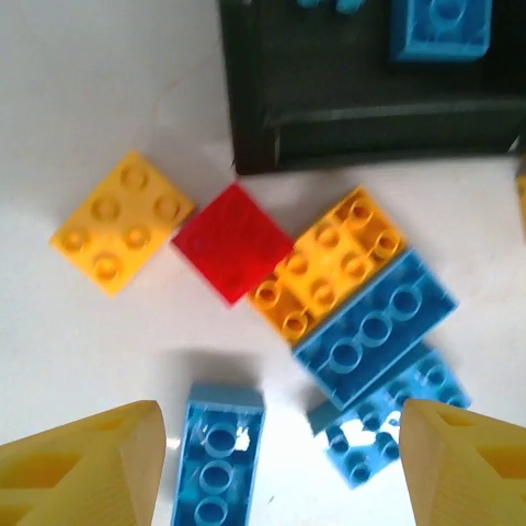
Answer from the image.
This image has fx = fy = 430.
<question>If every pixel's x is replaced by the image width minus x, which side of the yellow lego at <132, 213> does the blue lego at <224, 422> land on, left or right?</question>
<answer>left</answer>
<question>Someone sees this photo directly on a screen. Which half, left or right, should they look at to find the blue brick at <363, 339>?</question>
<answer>right</answer>
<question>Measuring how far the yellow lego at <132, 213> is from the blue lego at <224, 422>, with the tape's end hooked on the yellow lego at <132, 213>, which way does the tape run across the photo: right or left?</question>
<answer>right</answer>
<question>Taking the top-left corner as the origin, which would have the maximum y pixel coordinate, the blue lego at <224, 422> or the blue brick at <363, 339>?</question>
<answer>the blue lego</answer>
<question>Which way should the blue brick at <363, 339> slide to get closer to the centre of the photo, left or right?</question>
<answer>left</answer>
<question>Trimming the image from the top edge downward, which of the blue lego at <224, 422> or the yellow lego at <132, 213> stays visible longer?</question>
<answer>the blue lego</answer>
